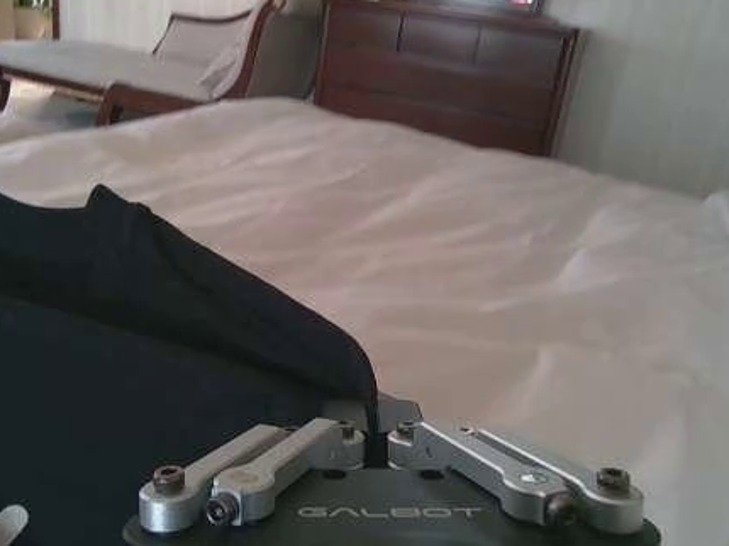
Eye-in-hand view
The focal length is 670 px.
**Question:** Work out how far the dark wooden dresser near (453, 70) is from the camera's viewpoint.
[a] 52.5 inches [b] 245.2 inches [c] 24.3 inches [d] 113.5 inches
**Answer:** d

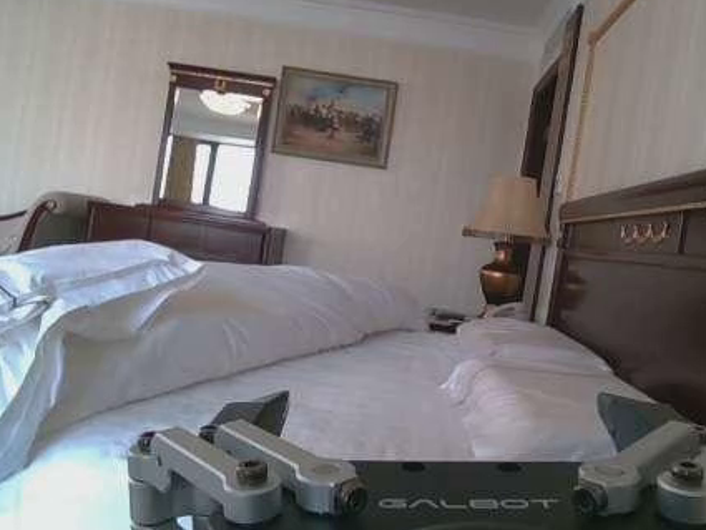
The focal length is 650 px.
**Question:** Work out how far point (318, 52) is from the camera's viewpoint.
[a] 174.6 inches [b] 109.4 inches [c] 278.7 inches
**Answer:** a

